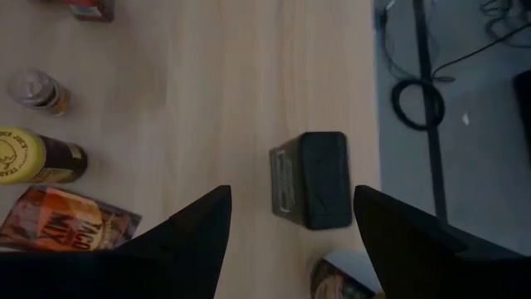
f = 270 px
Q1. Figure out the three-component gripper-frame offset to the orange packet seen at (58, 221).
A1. Left by 25.2 cm, down by 12.8 cm and forward by 16.2 cm

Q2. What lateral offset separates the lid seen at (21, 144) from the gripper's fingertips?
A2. Left by 22.2 cm

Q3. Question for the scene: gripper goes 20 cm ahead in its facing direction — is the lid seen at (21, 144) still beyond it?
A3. No

